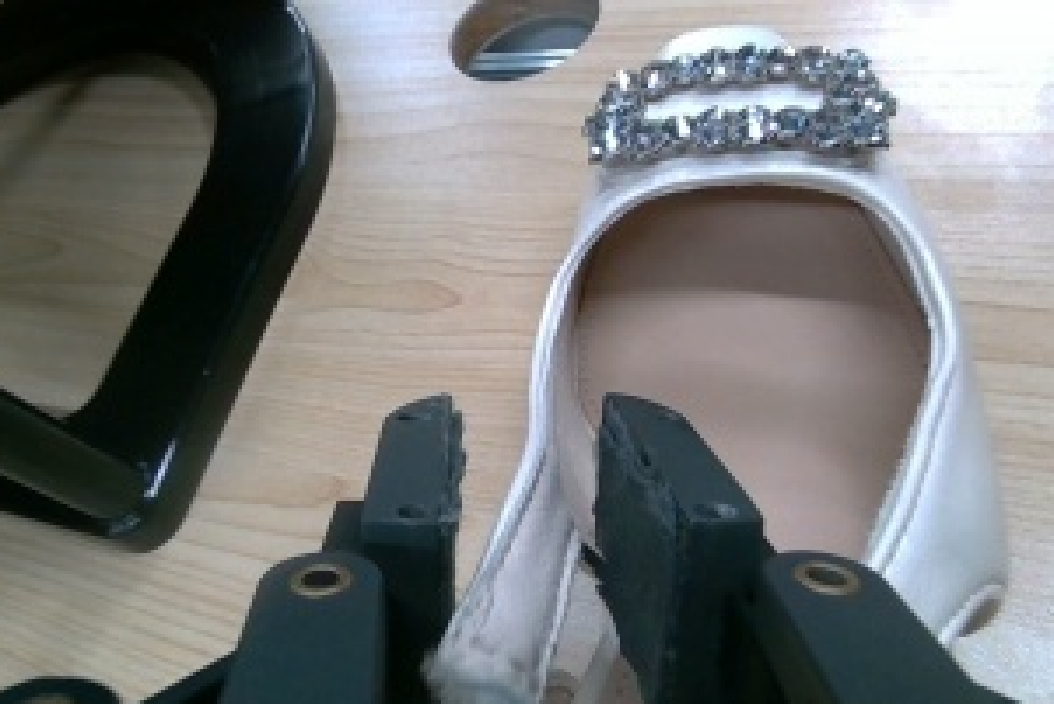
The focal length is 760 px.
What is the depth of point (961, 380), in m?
0.096
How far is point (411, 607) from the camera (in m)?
0.079
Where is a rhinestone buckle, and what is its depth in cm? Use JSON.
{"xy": [842, 127], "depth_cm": 12.8}
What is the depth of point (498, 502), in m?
0.174
